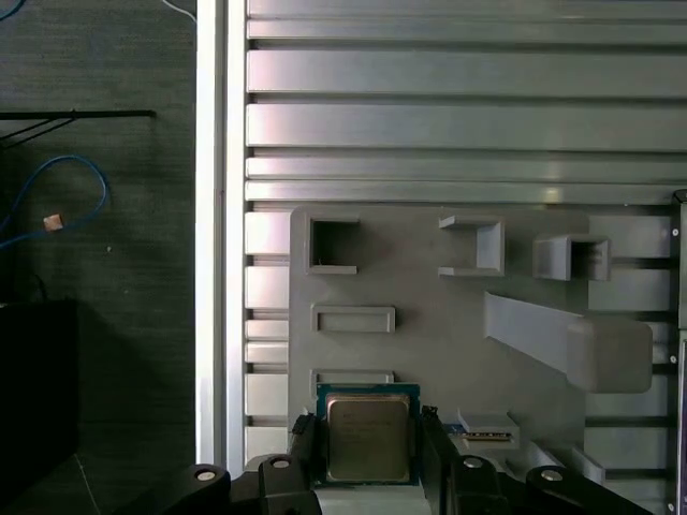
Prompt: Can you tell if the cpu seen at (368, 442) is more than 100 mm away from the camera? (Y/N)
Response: Y

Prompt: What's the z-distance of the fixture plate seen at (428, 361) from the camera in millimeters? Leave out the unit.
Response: 307

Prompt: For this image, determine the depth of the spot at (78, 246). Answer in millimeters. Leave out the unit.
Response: 1158

